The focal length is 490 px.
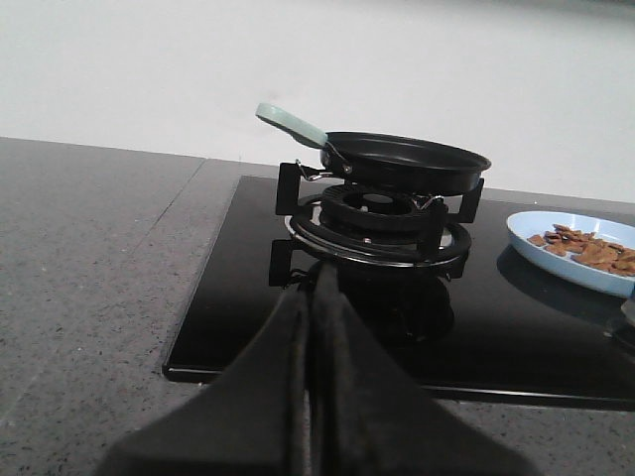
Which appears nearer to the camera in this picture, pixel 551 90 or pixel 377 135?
pixel 377 135

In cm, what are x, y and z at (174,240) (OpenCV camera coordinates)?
(-12.6, 2.1, 42.5)

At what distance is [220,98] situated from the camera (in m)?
0.706

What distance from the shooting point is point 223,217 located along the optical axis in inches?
19.54

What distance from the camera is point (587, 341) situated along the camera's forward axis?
1.092ft

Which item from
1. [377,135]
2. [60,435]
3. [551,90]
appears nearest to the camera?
[60,435]

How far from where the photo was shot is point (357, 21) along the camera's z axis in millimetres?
680

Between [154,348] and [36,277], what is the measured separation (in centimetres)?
12.3

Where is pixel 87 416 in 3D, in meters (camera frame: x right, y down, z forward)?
(-0.104, 0.090, 0.222)

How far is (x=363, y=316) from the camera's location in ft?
1.077

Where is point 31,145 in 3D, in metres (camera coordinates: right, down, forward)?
(-0.401, -0.099, 0.686)

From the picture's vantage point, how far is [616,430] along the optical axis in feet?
0.834

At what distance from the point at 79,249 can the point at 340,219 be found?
8.56 inches

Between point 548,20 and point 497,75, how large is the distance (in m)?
0.098

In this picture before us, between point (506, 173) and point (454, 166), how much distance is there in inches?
12.77

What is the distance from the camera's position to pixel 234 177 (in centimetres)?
65.1

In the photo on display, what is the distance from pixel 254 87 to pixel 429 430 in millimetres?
684

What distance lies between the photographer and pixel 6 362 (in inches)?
9.83

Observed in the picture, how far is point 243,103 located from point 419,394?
676mm

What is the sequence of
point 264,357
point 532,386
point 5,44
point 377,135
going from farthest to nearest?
point 5,44, point 377,135, point 532,386, point 264,357

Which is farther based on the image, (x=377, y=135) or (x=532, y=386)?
(x=377, y=135)

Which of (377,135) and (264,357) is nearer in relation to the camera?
(264,357)

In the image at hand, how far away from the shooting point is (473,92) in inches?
28.48
